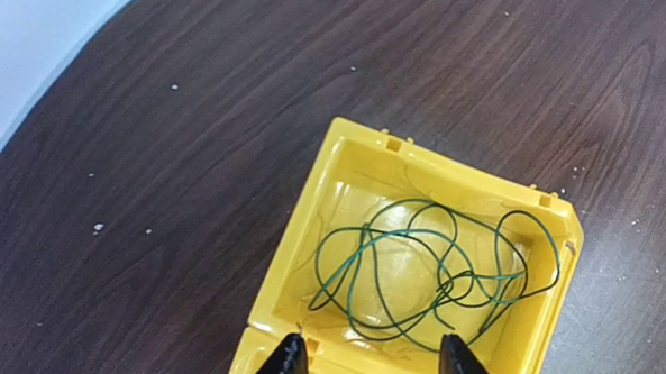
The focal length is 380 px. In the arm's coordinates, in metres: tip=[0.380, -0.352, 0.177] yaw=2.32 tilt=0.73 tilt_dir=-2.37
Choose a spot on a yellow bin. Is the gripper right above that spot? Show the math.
Yellow bin: at (393, 162)
Where the gripper would land: (377, 304)
Error right in the picture ≈ 0.009 m
Error up in the picture ≈ 0.082 m
Picture right, in the arm's axes = (cos(yaw), sin(yaw)) = (cos(2.32), sin(2.32)) = (-0.681, 0.732)
Picture up, in the arm's axes = (-sin(yaw), cos(yaw)) = (-0.732, -0.681)
Move = error right × picture right + error up × picture up = 0.009 × (-0.681, 0.732) + 0.082 × (-0.732, -0.681) = (-0.066, -0.049) m
Target = tip + move = (0.380, -0.352) + (-0.066, -0.049) = (0.314, -0.401) m
Distance to move = √((-0.066)² + (-0.049)²) = 0.082 m
Lined up (within 0.02 m)? 0.082 ≥ 0.02, so no
